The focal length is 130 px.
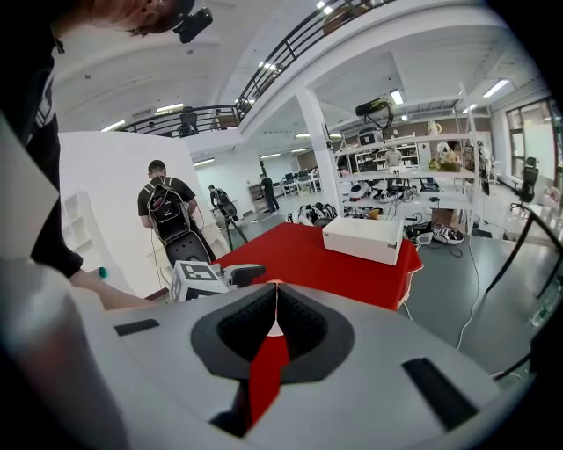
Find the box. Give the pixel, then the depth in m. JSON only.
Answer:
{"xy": [364, 237], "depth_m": 0.339}

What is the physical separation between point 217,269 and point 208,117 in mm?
5025

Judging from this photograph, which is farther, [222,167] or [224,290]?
[222,167]

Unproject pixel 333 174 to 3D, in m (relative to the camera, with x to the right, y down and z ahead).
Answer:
(0.895, -0.775, 2.047)

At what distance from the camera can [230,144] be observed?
3362 mm

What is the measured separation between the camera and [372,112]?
3.863ft

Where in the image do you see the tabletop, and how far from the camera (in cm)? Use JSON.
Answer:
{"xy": [298, 260], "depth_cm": 47.2}

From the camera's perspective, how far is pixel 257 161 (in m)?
4.98

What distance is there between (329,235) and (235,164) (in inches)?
196.62

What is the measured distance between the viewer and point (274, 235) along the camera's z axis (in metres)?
0.73

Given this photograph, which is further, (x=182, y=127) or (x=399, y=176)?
(x=182, y=127)

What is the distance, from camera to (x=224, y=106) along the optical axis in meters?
3.11

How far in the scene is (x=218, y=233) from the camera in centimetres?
167.0

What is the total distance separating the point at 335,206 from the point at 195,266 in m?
2.36

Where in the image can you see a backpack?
(166, 210)

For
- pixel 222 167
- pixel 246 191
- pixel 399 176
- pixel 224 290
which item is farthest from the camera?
pixel 246 191

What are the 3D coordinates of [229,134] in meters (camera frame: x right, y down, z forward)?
(-1.435, -2.478, 3.248)

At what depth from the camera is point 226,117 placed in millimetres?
3339

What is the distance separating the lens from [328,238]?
44.7cm

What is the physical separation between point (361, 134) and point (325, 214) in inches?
53.87
